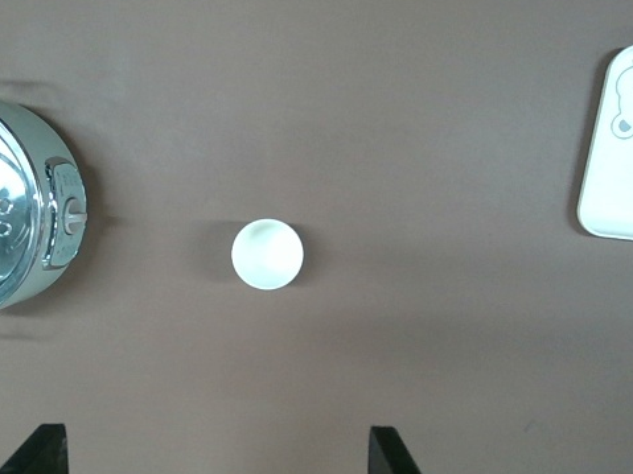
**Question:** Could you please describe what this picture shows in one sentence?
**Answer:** A plain greyish-brown surface is seen from above, with a round white object near the middle, part of a pale appliance with a knob and a clear lid at the left, part of a white rounded-corner object at the right, and two dark gripper tips at the bottom edge.

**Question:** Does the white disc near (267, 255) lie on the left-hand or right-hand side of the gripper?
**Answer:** Right.

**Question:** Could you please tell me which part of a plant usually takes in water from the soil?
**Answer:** The roots

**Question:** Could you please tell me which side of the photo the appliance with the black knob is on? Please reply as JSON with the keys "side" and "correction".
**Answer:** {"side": "left", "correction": "The knob is pale, not black."}

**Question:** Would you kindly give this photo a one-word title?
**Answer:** Tabletop

